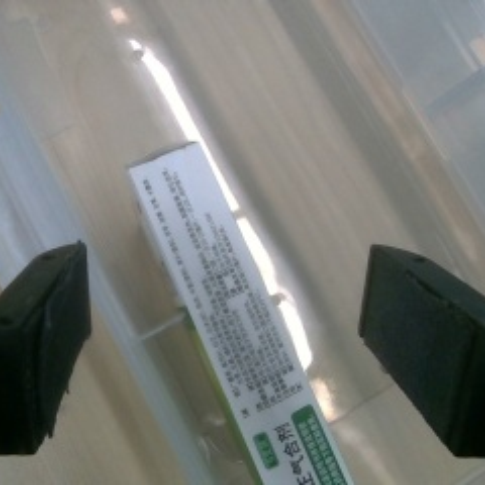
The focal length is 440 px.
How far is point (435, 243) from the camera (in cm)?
26.2
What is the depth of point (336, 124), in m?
0.27
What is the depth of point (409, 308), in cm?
8.6
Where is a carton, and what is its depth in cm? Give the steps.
Position in the image: (233, 324)
Edge pixels: (202, 342), (276, 309)
Size in pixels = √((276 − 202)² + (342 − 309)²) = 81 px
Physical size ≈ 2.7 cm
Distance = focal length × physical size / size in pixels = 440 × 2.7 / 81 = 14.7 cm
